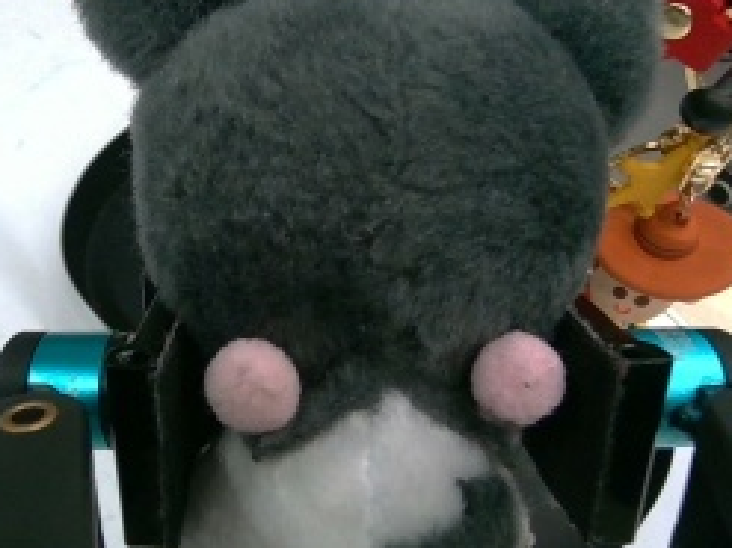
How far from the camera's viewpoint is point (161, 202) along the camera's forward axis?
2.79 inches

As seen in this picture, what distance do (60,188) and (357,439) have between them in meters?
0.33

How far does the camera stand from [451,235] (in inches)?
2.79

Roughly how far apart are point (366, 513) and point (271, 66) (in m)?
0.05

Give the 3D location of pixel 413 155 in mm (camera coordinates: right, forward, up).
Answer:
(5, 68, 12)

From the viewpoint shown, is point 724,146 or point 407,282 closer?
point 407,282

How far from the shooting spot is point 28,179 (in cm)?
35.4

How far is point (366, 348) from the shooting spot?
0.07 metres

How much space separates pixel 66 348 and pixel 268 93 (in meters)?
0.04

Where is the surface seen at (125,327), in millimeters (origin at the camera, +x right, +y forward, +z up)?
(-114, 296, -25)

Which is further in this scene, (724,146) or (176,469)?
(724,146)

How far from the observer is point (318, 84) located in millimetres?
67

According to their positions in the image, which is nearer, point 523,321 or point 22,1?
point 523,321

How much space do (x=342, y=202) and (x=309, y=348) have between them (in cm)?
1.7

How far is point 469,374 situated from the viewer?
7.7 centimetres

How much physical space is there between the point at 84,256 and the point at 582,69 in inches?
11.61

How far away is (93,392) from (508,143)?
55 millimetres

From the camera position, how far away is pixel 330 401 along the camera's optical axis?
2.87 inches

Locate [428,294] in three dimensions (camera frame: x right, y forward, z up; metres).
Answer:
(0.007, 0.072, -0.002)

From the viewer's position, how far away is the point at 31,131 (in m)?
0.38

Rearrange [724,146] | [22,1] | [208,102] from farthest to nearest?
[22,1] → [724,146] → [208,102]

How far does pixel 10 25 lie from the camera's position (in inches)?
17.10

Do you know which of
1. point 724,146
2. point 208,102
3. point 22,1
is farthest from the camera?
point 22,1
